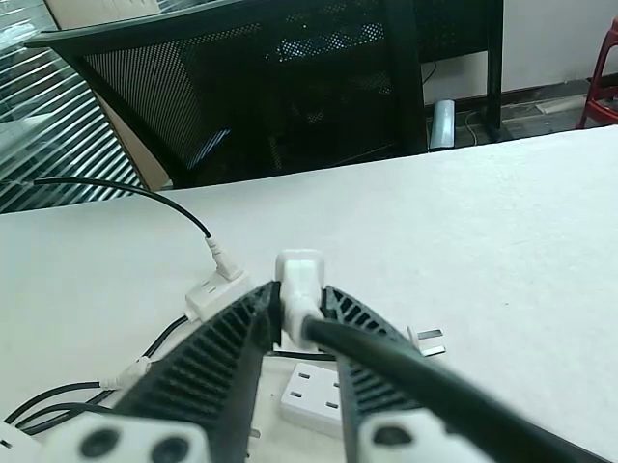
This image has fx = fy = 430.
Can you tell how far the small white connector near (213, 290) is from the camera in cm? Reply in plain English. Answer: Estimated at 34.6 centimeters.
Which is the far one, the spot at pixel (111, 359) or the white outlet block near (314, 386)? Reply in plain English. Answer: I'd go with the spot at pixel (111, 359).
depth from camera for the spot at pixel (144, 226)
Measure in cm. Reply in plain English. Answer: 47.2 centimeters.
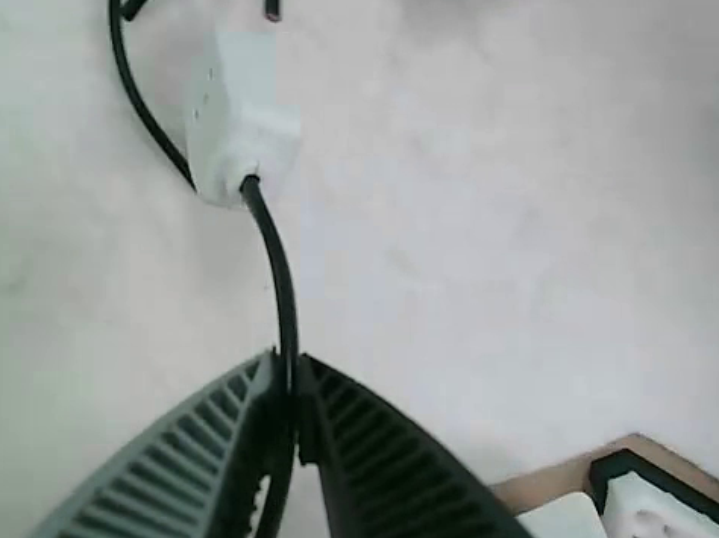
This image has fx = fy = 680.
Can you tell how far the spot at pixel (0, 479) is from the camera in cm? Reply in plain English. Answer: Estimated at 25.5 centimeters.
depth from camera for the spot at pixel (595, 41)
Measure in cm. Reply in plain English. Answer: 20.0 centimeters.
